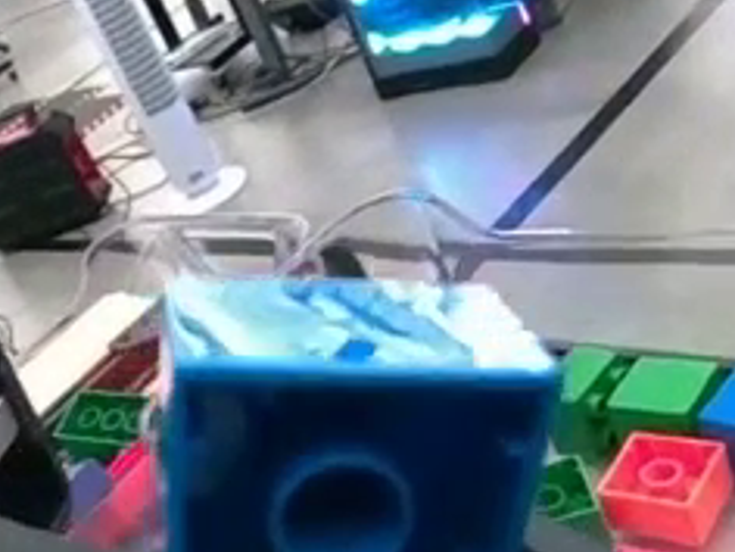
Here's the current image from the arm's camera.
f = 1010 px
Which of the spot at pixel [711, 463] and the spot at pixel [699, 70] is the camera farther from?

the spot at pixel [699, 70]

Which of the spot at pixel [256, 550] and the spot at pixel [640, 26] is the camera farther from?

the spot at pixel [640, 26]

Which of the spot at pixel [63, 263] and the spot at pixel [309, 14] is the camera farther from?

the spot at pixel [309, 14]

